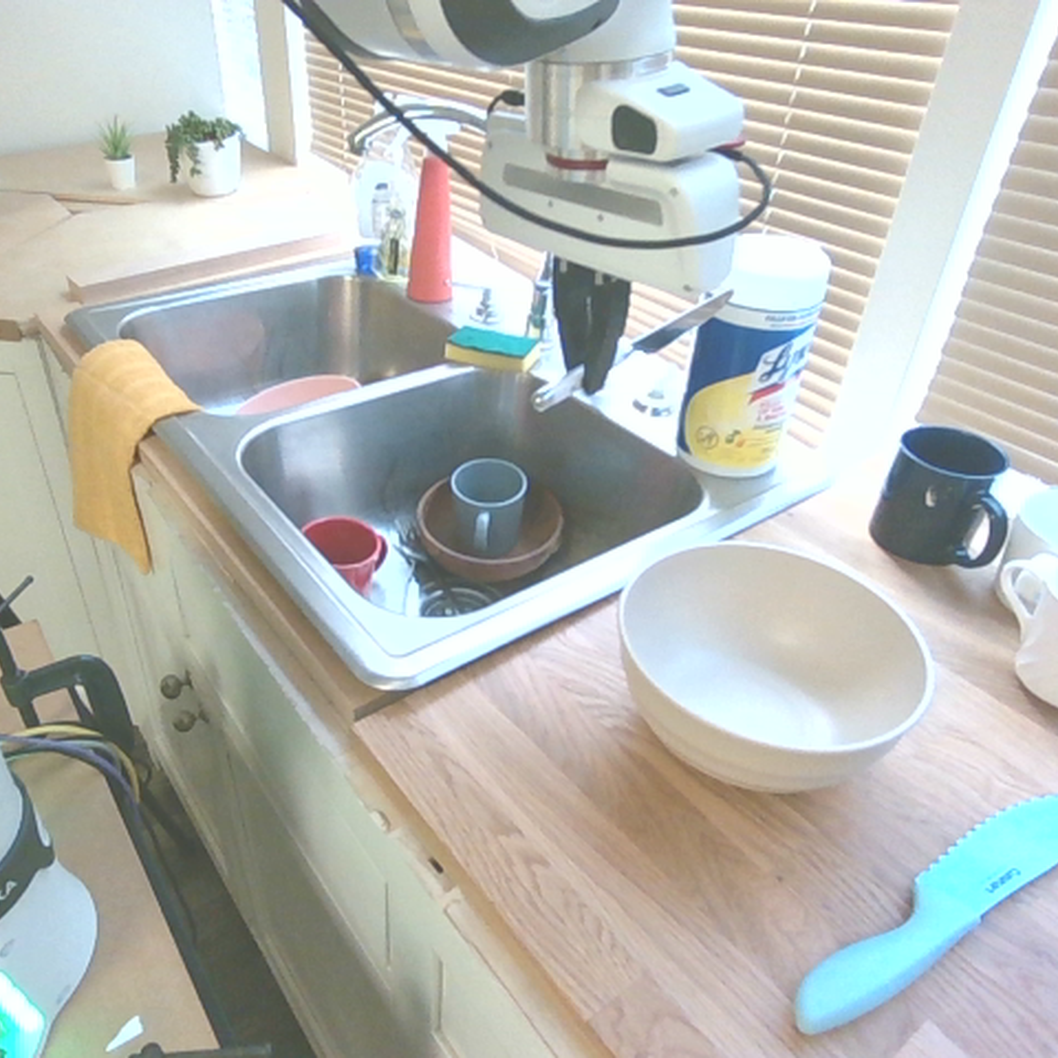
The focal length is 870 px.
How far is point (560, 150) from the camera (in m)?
0.537
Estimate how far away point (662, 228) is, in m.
0.513
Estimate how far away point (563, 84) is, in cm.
49.8
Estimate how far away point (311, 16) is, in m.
0.507
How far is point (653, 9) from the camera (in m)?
0.479
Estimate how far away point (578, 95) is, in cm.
49.6
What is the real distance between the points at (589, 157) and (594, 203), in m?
0.030
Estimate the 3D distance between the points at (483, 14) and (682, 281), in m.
0.190
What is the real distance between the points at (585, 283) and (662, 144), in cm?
14.2
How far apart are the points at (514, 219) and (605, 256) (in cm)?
8.8
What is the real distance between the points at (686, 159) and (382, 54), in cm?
18.4
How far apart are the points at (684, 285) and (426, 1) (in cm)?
21.4
